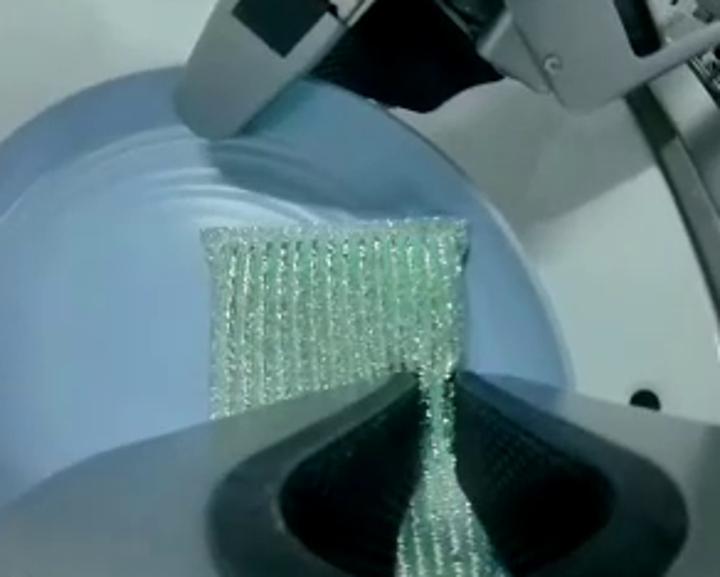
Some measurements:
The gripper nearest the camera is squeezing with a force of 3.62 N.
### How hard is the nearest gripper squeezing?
3.62 N

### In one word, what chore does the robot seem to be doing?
Dishwashing

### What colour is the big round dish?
The round dish is light blue.

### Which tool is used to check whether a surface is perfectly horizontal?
A spirit level

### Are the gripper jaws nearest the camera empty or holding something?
They are holding part of a sparkly, ridged pad pinched between them.

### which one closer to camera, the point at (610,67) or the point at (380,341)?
The point at (610,67).

